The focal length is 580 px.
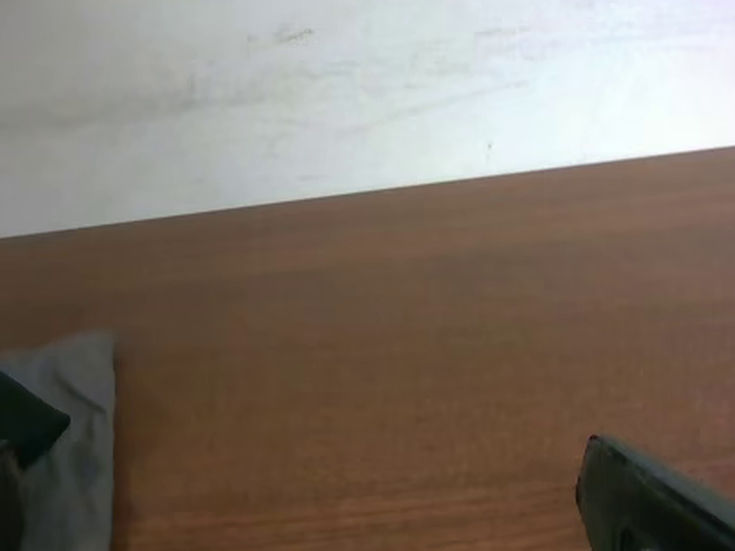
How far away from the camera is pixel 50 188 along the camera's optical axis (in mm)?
599

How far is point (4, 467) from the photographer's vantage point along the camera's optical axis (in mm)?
85

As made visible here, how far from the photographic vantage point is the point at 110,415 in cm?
34.4

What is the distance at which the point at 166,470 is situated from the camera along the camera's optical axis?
12.45 inches

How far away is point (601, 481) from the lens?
0.307 ft

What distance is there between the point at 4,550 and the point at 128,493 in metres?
0.245

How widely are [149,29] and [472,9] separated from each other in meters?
0.304

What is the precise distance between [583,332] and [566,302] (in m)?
0.033

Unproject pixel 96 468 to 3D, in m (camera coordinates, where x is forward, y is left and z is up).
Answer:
(0.305, 0.151, -0.108)

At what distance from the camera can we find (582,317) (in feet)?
1.332

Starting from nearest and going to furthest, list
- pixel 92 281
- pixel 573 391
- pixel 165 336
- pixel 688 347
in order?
pixel 573 391, pixel 688 347, pixel 165 336, pixel 92 281

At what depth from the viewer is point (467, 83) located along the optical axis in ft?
1.871

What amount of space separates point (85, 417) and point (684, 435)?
0.338m

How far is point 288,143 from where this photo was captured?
23.27 inches

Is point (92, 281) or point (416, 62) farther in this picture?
point (416, 62)

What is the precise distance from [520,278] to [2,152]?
53.9cm

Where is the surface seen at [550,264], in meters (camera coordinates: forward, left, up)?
(0.467, -0.142, 0.009)

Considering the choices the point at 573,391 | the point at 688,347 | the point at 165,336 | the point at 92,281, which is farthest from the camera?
the point at 92,281

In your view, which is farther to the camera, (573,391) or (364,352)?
(364,352)

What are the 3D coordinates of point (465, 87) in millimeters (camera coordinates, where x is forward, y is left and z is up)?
(572, -95, 185)

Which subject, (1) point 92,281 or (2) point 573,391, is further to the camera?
(1) point 92,281

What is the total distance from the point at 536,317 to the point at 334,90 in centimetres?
30.1

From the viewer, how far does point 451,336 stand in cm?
39.9
